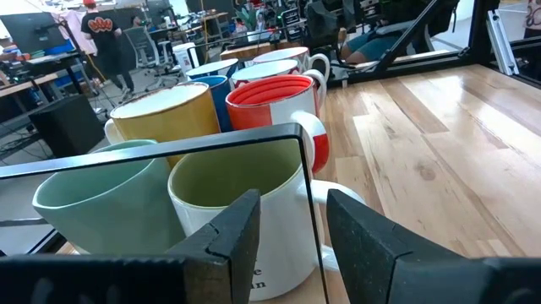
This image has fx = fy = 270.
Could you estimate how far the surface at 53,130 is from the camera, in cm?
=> ~300.9 cm.
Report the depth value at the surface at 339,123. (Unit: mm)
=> ~510 mm.
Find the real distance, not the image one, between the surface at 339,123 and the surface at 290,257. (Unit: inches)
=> ~14.9 in.
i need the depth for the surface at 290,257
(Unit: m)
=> ~0.169 m.
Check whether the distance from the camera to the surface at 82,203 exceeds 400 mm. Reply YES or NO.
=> NO.
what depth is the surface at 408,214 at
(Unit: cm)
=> ~28.7 cm.
